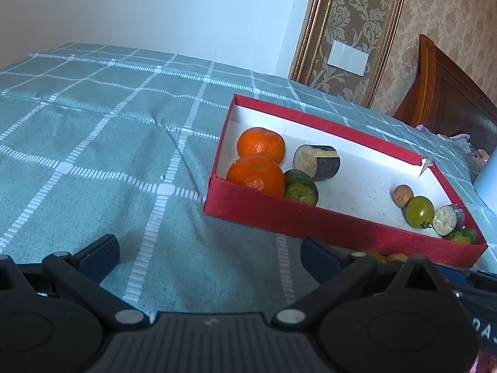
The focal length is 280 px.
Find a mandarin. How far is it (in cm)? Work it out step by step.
Pixel: (258, 172)
Edges: (232, 164), (284, 179)
Span in the image = sqrt((284 - 232)^2 + (179 - 164)^2) = 54 px
True span ≈ 4.0 cm
Depth = focal length * true span / span in the image = 280 * 4.0 / 54 = 20.7 cm
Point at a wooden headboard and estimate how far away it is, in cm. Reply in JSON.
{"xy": [442, 100], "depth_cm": 92.7}
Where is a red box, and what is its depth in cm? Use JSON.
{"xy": [377, 164], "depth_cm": 32.9}
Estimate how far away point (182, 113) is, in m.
0.332
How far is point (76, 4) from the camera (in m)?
0.642
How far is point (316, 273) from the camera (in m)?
0.114
